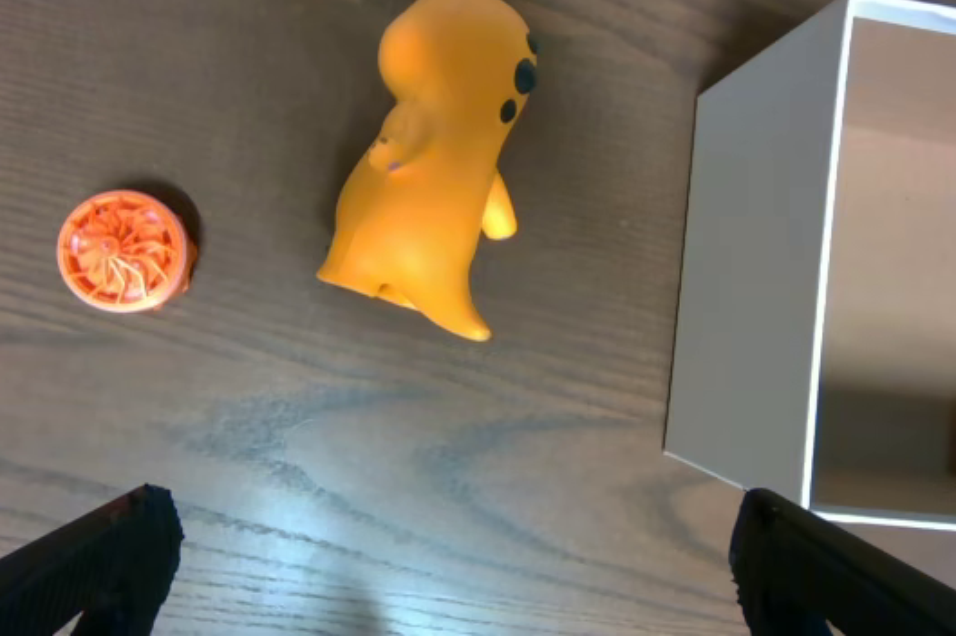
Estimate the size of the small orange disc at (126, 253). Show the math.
True size: about 5.1 cm
Opposite edges: (126, 190), (126, 311)
Size in pixels = 311 - 190 = 121 px
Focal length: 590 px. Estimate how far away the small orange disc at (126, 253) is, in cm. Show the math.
Depth = focal length * true size / size in pixels = 590 * 5.1 / 121 = 24.9 cm
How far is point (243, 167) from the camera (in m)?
0.276
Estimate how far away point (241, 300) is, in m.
0.276
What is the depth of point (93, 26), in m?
0.269
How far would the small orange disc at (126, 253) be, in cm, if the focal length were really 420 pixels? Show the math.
Depth = focal length * true size / size in pixels = 420 * 5.1 / 121 = 17.7 cm
